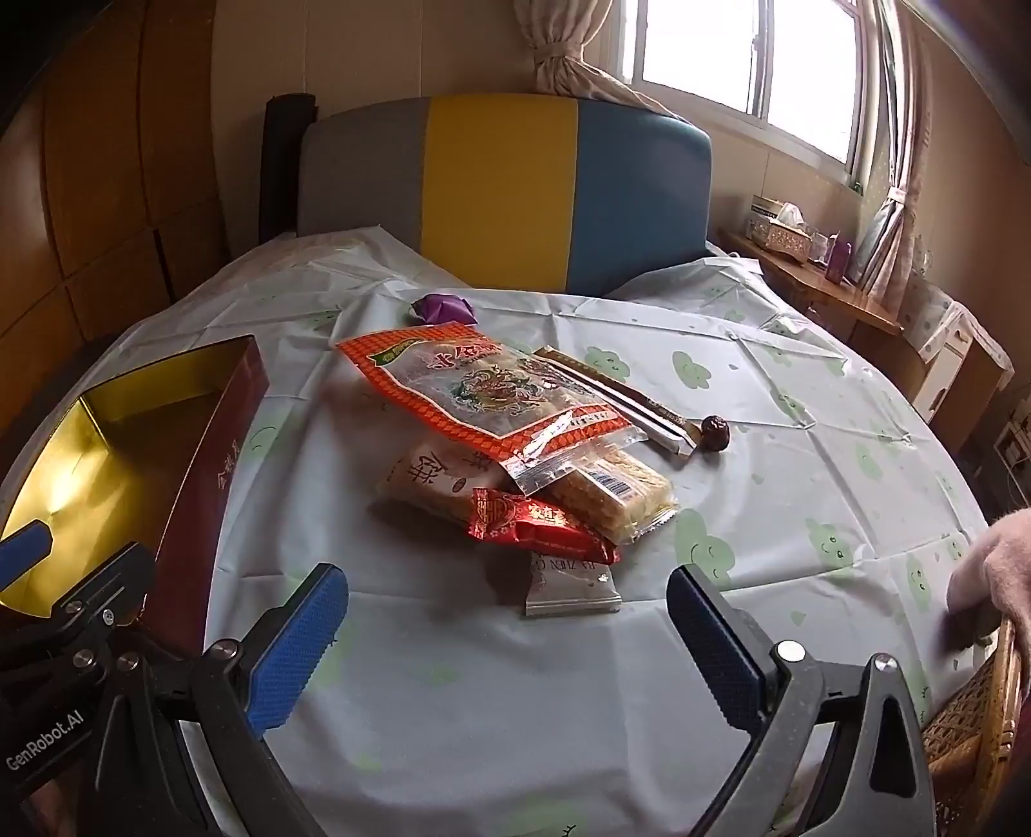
Question: After mirroring the image left-to-right, which would appear higher, the purple wrapped sweet or the pale yellow noodle-like pack?
Answer: The purple wrapped sweet.

Question: To crop this photo so the purple wrapped sweet is cut out but the dark red date stays in, which side should be trimmed: left or right?
Answer: Left.

Question: Which direction, right or left, in the image should the dark red date be carried to place it onto the purple wrapped sweet?
Answer: Left.

Question: In a depth map where nearer surfaces are rendered brighter, which of the silver packet at <571, 586> or the purple wrapped sweet would appear darker?
Answer: The purple wrapped sweet.

Question: Considering only the purple wrapped sweet and the pale yellow noodle-like pack, is the purple wrapped sweet in the foreground or the background?
Answer: The background.

Question: In the picture, is moving to the pale cloth at <805, 464> from the centre a move towards or away from the right edge?
Answer: Towards.

